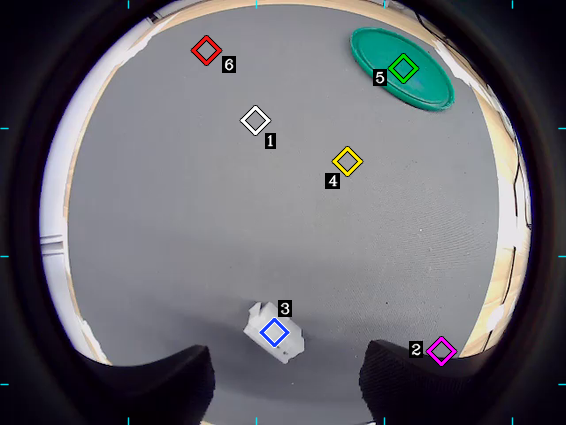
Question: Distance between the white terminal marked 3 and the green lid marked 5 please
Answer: Measured in 3D, the distance from the white terminal marked 3 to the green lid marked 5 is 16.9 cm.

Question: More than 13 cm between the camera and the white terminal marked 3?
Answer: No

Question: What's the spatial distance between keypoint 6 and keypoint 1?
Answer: The straight-line distance between keypoint 6 and keypoint 1 is 8.4 cm.

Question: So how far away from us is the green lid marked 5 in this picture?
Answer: Measured from the camera, the green lid marked 5 is 10.9 cm away.

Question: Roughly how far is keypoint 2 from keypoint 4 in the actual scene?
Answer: Keypoint 2 and keypoint 4 sit about 14.6 cm from each other.

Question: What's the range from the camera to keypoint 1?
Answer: The distance between the camera and keypoint 1 comes out to 11.8 cm.

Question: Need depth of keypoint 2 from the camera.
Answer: The range from the camera to keypoint 2 is 10.5 cm.

